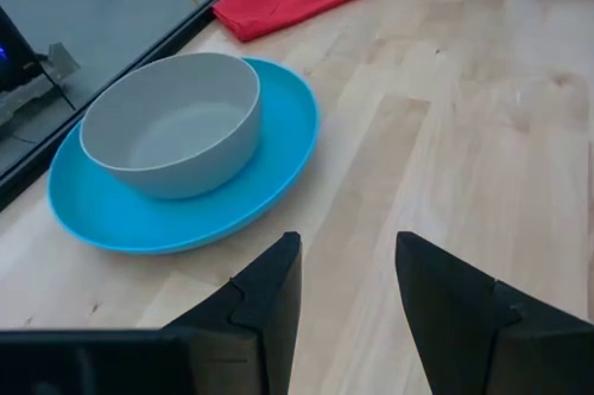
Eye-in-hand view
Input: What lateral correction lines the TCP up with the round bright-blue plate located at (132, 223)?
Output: The lateral offset of the round bright-blue plate located at (132, 223) from the gripper fingertips is 6.7 in to the left.
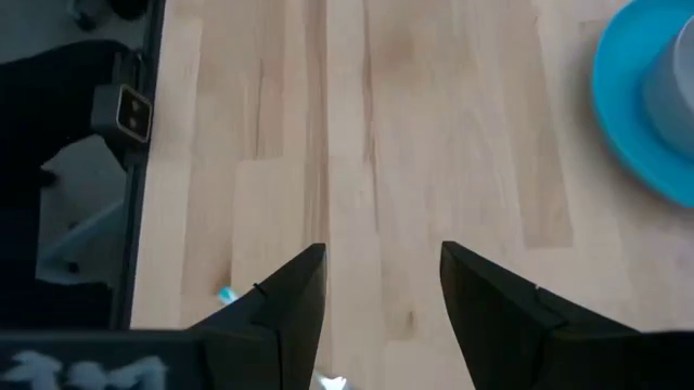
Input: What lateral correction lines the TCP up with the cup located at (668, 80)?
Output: The lateral offset of the cup located at (668, 80) from the gripper fingertips is 10.7 in to the right.
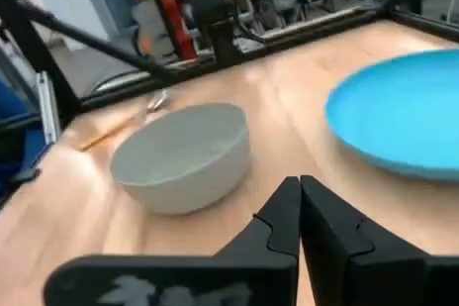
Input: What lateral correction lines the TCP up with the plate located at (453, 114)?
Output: The lateral offset of the plate located at (453, 114) from the gripper fingertips is 7.6 in to the right.
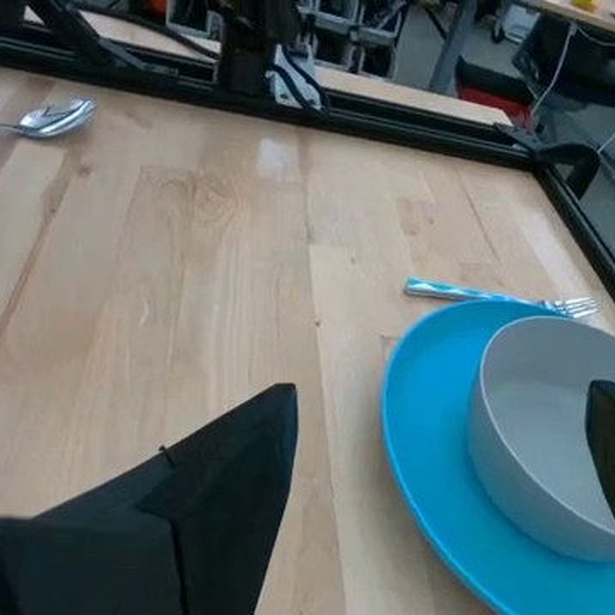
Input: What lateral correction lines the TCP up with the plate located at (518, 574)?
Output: The lateral offset of the plate located at (518, 574) from the gripper fingertips is 2.3 in to the right.
